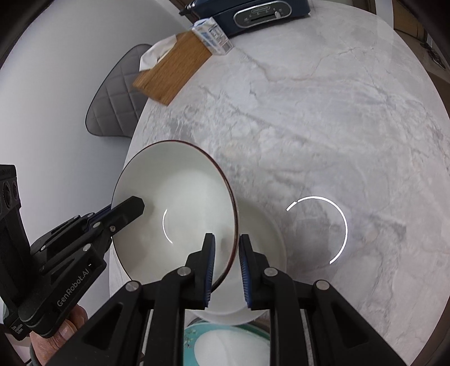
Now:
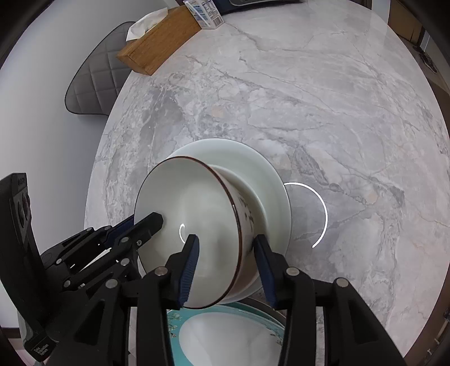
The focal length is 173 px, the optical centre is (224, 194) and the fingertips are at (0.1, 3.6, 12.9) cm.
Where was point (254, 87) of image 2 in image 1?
[264, 125]
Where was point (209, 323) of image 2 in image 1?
[223, 340]
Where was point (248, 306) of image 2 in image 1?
[256, 329]
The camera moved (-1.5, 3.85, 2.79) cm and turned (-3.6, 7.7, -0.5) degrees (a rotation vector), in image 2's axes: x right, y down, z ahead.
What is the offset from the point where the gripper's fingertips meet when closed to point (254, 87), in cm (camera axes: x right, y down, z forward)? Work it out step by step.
In image 1: (264, 125)
Lens distortion: too large to triangulate
Depth by eye ≈ 22.2 cm
Right of the camera ≈ 4.5 cm
Down from the camera ≈ -16.1 cm
Offset = (right, down, depth) - fingertips = (4.5, -16.1, 22.2) - (0.1, 3.6, 12.9) = (4.4, -19.7, 9.3) cm
Between the fingers? no
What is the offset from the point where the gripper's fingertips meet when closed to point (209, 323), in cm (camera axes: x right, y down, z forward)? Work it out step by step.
In image 1: (223, 340)
Lens distortion: too large to triangulate
Depth by eye ≈ 19.0 cm
Right of the camera ≈ -2.0 cm
Down from the camera ≈ 18.0 cm
Offset = (right, down, depth) - fingertips = (-2.0, 18.0, 19.0) - (0.1, 3.6, 12.9) = (-2.1, 14.4, 6.1) cm
Between the fingers? no
